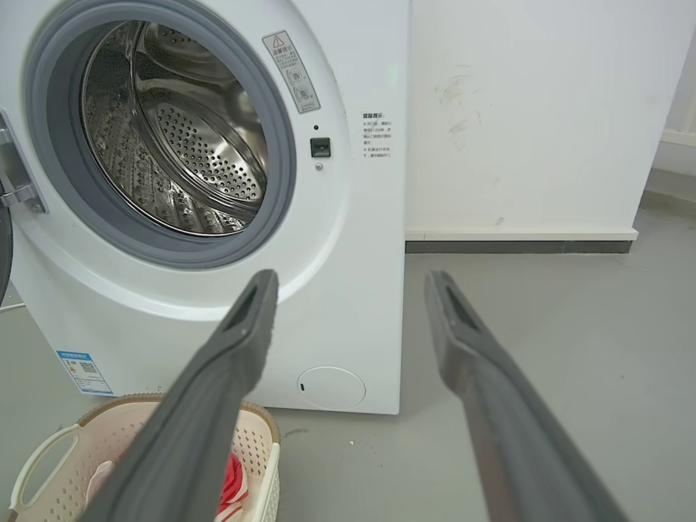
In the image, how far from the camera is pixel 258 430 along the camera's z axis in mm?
544

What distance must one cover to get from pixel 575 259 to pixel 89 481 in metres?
1.22

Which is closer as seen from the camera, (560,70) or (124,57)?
(124,57)

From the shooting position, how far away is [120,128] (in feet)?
2.49

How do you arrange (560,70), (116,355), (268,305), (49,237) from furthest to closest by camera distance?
(560,70), (116,355), (49,237), (268,305)

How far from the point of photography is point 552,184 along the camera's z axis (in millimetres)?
1015

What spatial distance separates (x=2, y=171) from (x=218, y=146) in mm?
419

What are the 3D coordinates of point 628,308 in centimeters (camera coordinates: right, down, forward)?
(67.3, 11.5, 89.9)

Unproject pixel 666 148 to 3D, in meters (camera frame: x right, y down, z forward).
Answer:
(1.181, -0.419, 1.371)

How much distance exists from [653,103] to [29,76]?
3.989 ft

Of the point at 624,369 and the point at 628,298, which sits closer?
the point at 624,369

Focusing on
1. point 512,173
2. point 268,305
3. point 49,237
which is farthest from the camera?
point 512,173

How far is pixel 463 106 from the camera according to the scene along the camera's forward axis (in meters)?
0.94

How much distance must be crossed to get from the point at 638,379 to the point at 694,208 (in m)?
0.88

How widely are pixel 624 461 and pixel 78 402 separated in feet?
3.30

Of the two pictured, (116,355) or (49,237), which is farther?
(116,355)

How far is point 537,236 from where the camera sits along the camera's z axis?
1089mm

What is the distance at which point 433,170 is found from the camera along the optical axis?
1034 mm

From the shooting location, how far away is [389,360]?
1.912ft

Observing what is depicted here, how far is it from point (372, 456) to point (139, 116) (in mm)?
828

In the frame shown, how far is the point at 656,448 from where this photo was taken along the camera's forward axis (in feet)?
1.98

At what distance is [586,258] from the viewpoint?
1.09m

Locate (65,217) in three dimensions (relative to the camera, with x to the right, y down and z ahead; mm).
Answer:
(-407, -63, 527)
